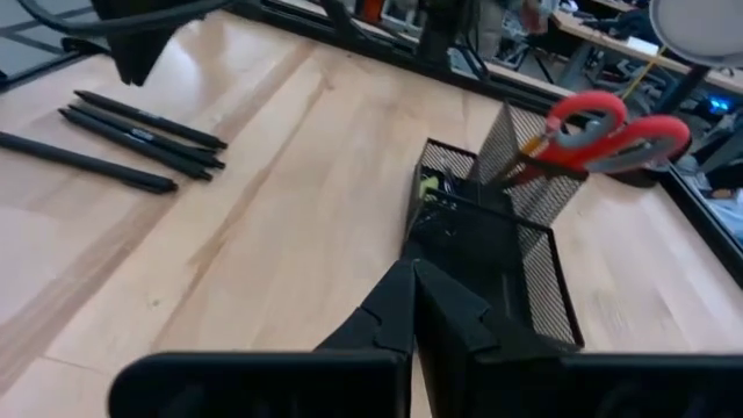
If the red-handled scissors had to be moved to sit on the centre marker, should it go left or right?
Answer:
Left.
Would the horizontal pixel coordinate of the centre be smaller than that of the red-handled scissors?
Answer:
Yes.
